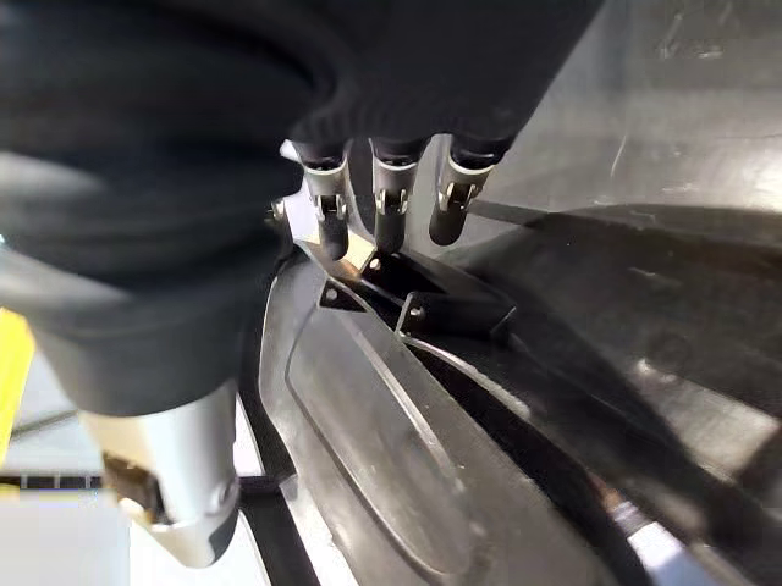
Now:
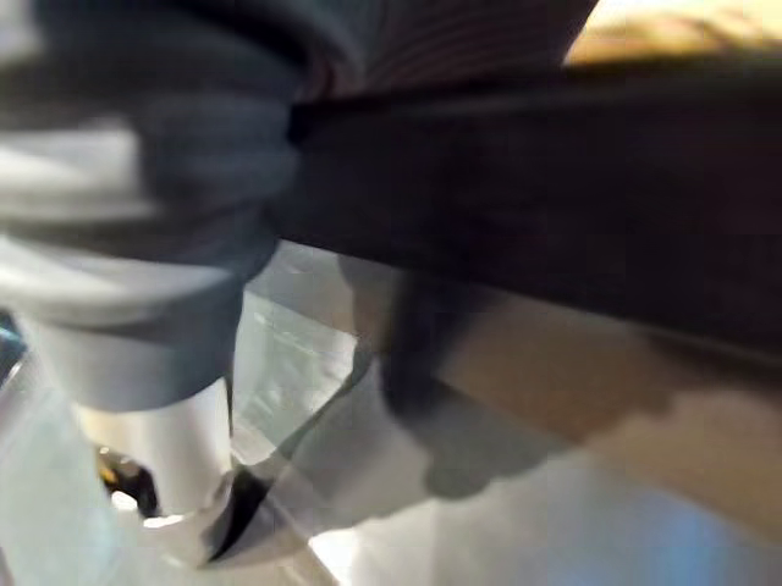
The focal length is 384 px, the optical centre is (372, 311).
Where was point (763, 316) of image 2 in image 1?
out of view
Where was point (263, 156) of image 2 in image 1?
moved
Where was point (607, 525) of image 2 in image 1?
out of view
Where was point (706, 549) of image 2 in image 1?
out of view
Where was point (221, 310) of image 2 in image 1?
on the gripper
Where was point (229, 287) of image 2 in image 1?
on the gripper
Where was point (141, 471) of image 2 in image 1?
on the gripper
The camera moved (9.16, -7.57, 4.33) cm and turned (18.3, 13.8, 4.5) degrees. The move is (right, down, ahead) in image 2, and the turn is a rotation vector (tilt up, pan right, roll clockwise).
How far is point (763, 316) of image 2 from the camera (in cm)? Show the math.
In image 1: out of view, so can't triangulate
Estimated depth: about 6.9 cm
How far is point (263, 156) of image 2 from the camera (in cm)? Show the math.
In image 1: it moved, so can't triangulate
Estimated depth: about 5.6 cm
